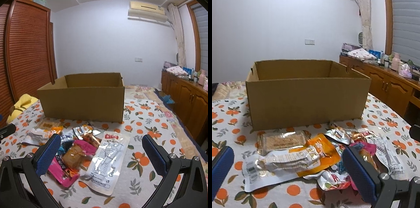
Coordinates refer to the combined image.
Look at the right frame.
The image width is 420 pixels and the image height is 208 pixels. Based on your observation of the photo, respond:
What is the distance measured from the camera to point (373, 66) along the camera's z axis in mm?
1668

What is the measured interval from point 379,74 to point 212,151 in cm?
179.5

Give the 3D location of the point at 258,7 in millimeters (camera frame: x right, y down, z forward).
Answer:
(-786, -1512, 1535)

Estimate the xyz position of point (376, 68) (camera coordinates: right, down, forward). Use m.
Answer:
(0.818, -0.461, 1.609)

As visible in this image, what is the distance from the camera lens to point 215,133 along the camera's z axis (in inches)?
9.98

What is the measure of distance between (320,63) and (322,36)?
191.8 cm

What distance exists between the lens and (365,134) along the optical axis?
0.317 metres

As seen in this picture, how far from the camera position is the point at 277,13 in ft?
5.565

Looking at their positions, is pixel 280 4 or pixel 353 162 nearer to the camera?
pixel 353 162

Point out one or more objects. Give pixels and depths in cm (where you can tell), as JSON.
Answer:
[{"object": "clear cracker pack", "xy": [283, 142]}, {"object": "silver cracker pack", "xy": [287, 161], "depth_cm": 19.7}, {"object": "orange packet", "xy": [324, 150], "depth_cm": 22.5}, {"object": "open cardboard box", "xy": [307, 99], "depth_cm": 29.7}]

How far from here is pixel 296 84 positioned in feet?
0.882

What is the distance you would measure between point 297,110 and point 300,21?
2.096 meters

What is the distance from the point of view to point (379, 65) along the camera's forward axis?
174.4cm

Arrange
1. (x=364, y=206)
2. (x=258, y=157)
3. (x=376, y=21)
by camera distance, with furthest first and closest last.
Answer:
(x=376, y=21)
(x=258, y=157)
(x=364, y=206)

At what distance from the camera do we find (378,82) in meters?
1.624

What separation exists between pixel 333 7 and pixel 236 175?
258.8 cm

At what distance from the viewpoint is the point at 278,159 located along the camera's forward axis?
0.648 feet

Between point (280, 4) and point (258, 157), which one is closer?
point (258, 157)
